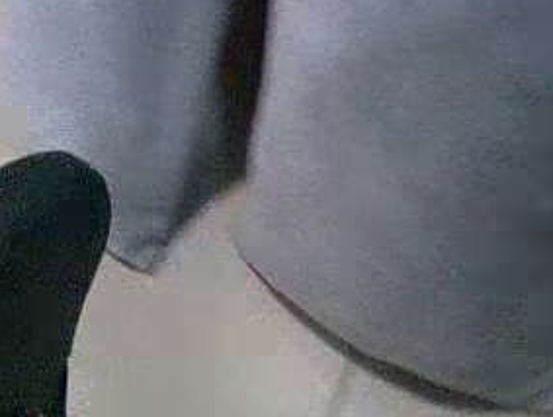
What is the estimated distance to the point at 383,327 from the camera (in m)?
0.546

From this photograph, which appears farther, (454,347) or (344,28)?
(454,347)

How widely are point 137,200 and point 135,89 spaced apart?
10.5cm

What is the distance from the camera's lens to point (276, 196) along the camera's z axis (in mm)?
538

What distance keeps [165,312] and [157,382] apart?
0.056 m

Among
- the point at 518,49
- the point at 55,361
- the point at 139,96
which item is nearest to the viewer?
the point at 55,361

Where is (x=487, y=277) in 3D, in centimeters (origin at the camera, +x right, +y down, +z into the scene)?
(12.3, 3.9, 46.6)

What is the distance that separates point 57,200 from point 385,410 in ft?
1.797

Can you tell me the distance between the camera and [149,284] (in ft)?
2.171

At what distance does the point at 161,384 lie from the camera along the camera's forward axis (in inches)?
24.56

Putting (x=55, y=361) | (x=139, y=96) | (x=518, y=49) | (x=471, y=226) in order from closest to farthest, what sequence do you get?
(x=55, y=361) < (x=518, y=49) < (x=471, y=226) < (x=139, y=96)

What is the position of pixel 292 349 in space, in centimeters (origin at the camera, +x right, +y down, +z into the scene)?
(1.3, 10.8, 63.0)

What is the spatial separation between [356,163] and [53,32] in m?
0.246

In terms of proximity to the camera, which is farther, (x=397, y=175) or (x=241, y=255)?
(x=241, y=255)

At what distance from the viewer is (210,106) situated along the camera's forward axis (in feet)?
1.975

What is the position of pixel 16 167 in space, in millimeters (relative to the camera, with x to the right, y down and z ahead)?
(-30, -5, 94)

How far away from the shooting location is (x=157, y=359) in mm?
633

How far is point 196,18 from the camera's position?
530 mm

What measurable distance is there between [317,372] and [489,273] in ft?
0.664

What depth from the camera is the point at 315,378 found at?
618mm

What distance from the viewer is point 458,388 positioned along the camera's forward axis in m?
0.572

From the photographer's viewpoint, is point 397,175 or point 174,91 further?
point 174,91

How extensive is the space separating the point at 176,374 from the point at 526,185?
0.331 meters
